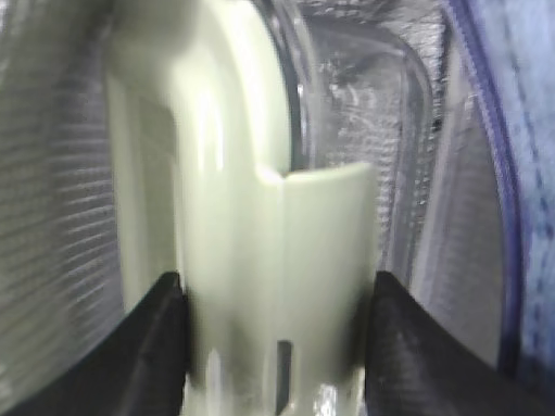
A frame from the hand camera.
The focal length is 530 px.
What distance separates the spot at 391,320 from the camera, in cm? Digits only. 9
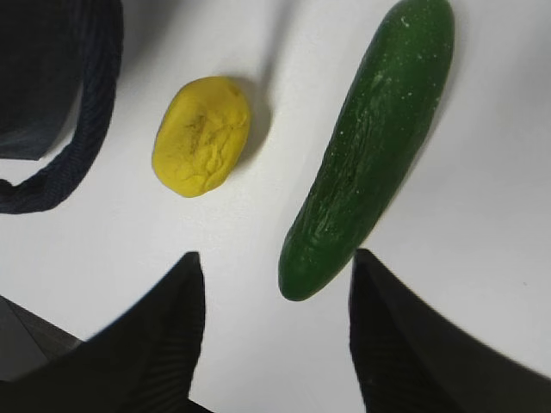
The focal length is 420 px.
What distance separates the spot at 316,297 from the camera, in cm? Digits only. 27
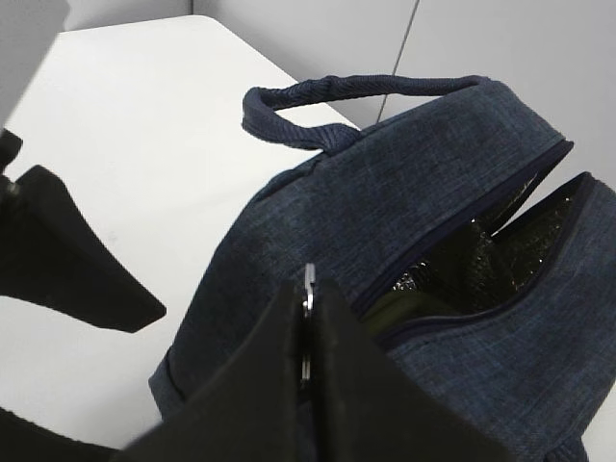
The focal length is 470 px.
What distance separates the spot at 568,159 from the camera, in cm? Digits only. 45
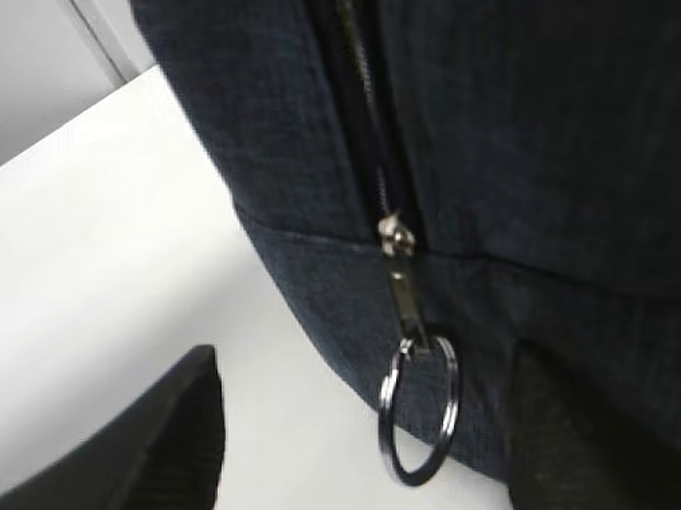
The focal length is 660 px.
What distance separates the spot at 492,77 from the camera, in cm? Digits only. 7
